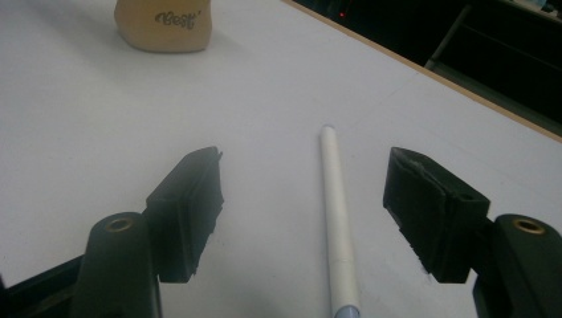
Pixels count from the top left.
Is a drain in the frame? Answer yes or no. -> No.
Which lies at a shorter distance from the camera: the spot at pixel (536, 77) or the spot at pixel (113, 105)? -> the spot at pixel (113, 105)
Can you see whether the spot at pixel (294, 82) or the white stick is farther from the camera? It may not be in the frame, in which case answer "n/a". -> The spot at pixel (294, 82) is deeper.
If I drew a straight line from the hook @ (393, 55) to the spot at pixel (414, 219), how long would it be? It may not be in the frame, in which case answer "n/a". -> n/a
